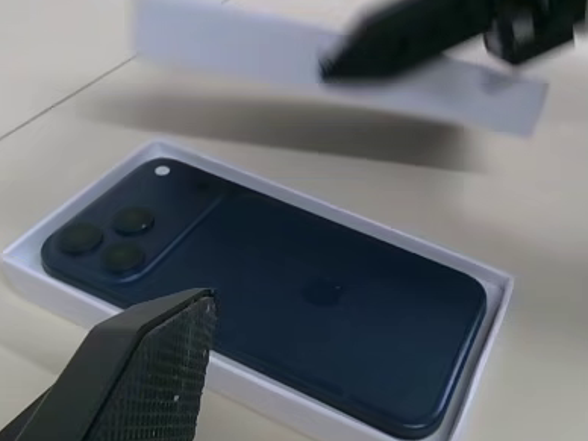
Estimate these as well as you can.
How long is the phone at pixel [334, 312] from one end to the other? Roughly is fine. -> 16cm.
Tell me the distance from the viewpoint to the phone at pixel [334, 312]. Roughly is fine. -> 22cm.
